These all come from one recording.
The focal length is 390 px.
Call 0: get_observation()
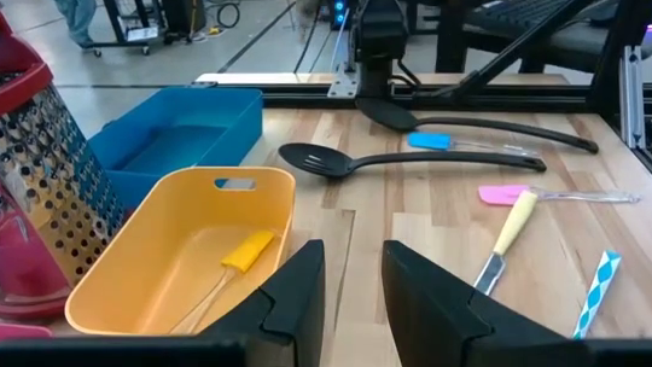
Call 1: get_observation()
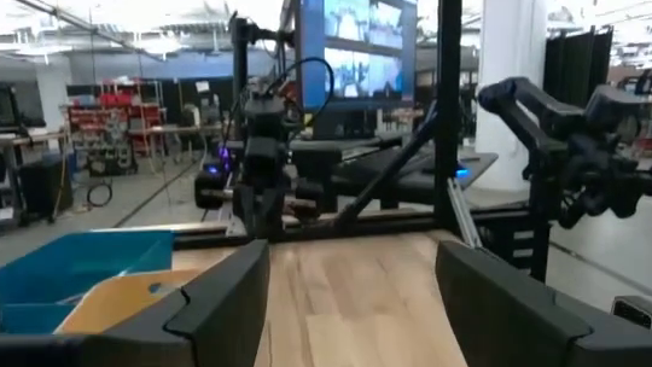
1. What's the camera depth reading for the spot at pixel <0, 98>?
Roughly 347.6 cm from the viewpoint.
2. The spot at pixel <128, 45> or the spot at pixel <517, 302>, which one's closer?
The spot at pixel <517, 302>, by the look of it.
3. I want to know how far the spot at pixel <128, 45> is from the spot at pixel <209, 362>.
459.8 cm or so.
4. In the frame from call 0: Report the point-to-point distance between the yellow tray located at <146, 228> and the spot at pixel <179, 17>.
Around 433.7 cm, point to point.
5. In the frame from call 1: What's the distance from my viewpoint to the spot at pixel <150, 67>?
The depth is 409.6 cm.
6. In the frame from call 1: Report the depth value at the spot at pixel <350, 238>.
Around 56.1 cm.
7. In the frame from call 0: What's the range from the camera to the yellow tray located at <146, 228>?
It's 37.0 cm away.
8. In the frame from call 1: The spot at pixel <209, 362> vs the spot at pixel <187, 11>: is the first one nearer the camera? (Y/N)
Y
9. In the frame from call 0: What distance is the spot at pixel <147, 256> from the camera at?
Depth: 36.8 cm.
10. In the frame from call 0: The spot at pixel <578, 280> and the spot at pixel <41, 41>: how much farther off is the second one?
It's 401.7 cm farther away.
